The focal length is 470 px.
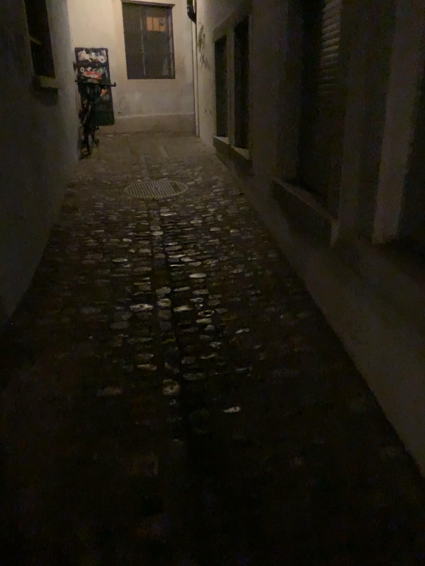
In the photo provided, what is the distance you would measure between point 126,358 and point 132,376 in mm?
140

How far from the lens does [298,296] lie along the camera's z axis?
104 inches

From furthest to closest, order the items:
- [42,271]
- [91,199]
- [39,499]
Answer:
[91,199], [42,271], [39,499]

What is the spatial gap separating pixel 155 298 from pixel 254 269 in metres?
0.68

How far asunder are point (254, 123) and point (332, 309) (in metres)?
2.06

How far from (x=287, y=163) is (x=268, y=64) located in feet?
2.39

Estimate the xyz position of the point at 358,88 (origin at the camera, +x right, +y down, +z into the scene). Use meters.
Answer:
(0.55, -0.71, 1.75)

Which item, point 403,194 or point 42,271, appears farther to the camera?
point 42,271

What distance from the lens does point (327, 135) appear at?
2.27 metres

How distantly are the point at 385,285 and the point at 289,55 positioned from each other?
1.88 meters

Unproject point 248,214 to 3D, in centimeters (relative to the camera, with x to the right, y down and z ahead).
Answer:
(31, -54, 400)

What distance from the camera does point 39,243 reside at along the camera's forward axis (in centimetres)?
311

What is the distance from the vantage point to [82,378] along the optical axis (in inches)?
80.0

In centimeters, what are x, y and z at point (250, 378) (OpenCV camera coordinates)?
(17, 44, 201)

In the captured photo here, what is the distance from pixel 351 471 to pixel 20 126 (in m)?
2.70

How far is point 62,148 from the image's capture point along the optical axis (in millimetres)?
4918

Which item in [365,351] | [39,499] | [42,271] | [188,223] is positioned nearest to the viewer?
[39,499]

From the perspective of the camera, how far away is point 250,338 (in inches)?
90.1

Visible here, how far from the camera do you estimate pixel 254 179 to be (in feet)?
12.9

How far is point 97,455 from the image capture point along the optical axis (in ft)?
5.39

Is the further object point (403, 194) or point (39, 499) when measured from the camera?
point (403, 194)

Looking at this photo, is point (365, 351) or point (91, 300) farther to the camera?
point (91, 300)

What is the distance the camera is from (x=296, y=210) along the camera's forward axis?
2793 mm
